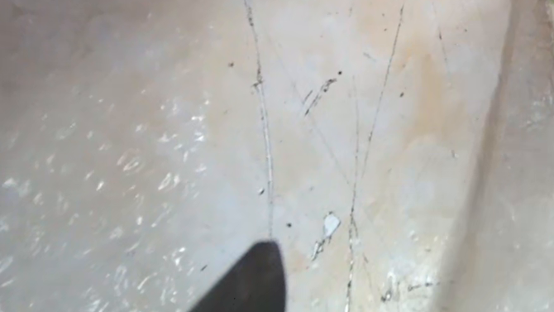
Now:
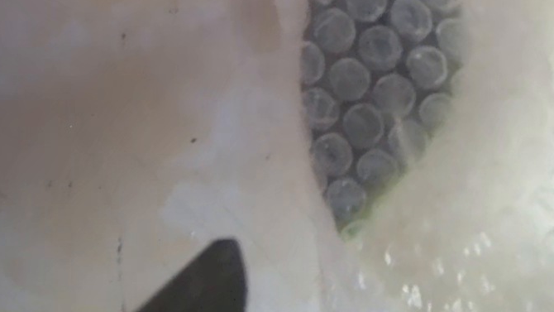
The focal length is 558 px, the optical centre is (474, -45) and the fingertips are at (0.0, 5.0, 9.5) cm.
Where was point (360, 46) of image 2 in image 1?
out of view
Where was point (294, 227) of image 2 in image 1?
[499, 6]
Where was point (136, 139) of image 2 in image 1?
out of view
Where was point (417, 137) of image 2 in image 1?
out of view
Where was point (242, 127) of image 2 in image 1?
out of view
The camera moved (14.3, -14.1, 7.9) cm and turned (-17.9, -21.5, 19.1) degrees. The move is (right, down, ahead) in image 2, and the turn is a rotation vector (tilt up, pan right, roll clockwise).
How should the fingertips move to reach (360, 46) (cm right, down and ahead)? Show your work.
Match in image 1: out of view, so can't triangulate
Depth by eye ~ 14.7 cm
Right of the camera = (x - centre x) * depth / focal length = (360 - 474) * 14.7 / 558 = -3.0 cm
Down from the camera = (y - centre y) * depth / focal length = (46 - (-45)) * 14.7 / 558 = 2.4 cm
Offset = (right, down, depth) - fingertips = (-3.0, 2.4, 14.7) - (0.0, 5.0, 9.5) = (-3.0, -2.6, 5.2) cm
Between the fingers? no
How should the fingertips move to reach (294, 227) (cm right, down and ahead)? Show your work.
Match in image 1: (499, 6)
Lens distortion: small
With the camera's turn undone = (499, 6) rotated by (17.9, 21.5, -19.1) degrees = (711, -224)
Disparity in y = -224 - 227 = -451 px
Pixels from centre = -224 - (-45) = -179 px
Depth = (focal length * move down - pixels from centre * move ahead) / disparity = (558 * (-14.1) - (-179) * 7.9) / (-451) = (-7867.8 - (-1414.1)) / (-451) = -6453.7 / (-451) = 14.3 cm
Right of the camera ~ -4.6 cm
Down from the camera ~ 6.5 cm
Offset = (right, down, depth) - fingertips = (-4.6, 6.5, 14.3) - (0.0, 5.0, 9.5) = (-4.6, 1.5, 4.8) cm
Between the fingers? no
